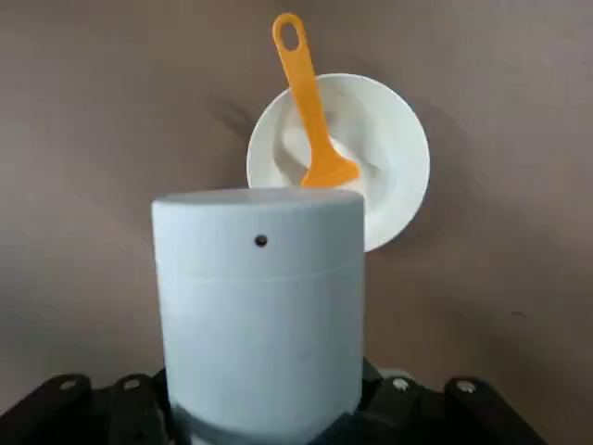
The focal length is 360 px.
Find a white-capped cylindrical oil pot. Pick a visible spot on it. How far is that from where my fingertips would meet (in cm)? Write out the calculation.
Where the fingertips would meet: pixel (279, 344), depth ≈ 15.6 cm
White-capped cylindrical oil pot: pixel (260, 268), depth ≈ 7.8 cm
Ahead = object depth - fingertip depth = 7.8 - 15.6 = -7.8 cm
Right of the fingertips ≈ 0.0 cm
Down from the fingertips ≈ -4.2 cm
Total distance = sqrt(ahead^2 + right^2 + down^2) = sqrt((-7.8)^2 + 0.0^2 + (-4.2)^2) = 8.9 cm
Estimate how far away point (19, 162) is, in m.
0.293
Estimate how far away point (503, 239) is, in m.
0.280
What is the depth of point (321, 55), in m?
0.280
